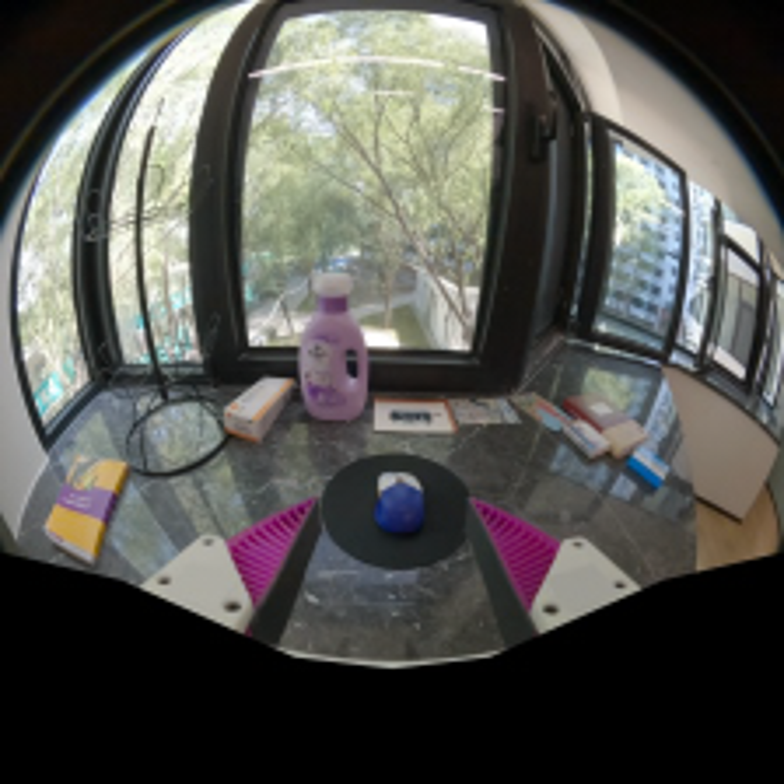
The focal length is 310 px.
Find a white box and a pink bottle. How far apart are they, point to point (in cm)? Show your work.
White box: pixel (253, 411), depth ≈ 50.2 cm
Pink bottle: pixel (327, 386), depth ≈ 54.3 cm
Gap in the image plane ≈ 13.5 cm
Depth gap = 54.3 - 50.2 = 4.1 cm
Total distance = √(gap in the image plane² + depth gap²) = √(13.5² + 4.1²) = 14.1 cm
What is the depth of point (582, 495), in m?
0.427
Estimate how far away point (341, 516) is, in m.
0.390
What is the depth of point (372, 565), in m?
0.326
